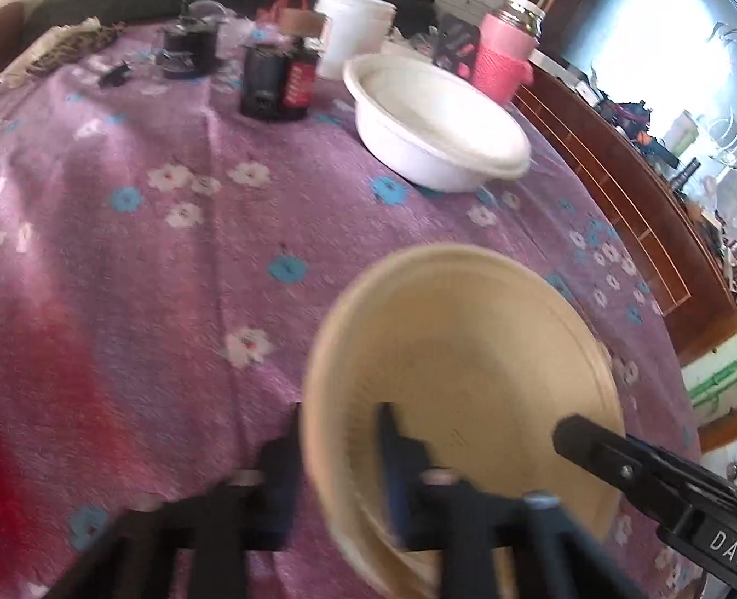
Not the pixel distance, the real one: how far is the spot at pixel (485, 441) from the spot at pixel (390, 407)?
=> Around 6.1 centimetres, point to point.
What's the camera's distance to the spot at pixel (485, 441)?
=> About 13.7 centimetres from the camera.
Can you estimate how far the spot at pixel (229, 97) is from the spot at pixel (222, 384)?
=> It comes to 24.4 centimetres.
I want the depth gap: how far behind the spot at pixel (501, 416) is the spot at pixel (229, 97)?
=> That's about 9.0 centimetres.
